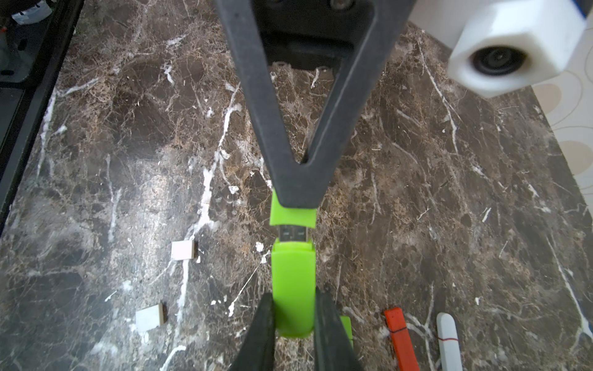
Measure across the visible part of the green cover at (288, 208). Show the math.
Physical size ≈ 1.8 cm
Opposite edges: (270, 207), (317, 212)
Size in the image = √((317 − 270)² + (212 − 207)²) = 47 px
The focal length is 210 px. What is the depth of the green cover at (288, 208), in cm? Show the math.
Distance from the camera = focal length × physical size / size in the image = 210 × 1.8 / 47 = 8.0 cm
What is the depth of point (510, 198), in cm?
28.9
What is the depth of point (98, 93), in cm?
22.9
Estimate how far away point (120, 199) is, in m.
0.202
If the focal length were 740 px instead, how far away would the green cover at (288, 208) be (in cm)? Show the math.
Distance from the camera = focal length × physical size / size in the image = 740 × 1.8 / 47 = 28.3 cm
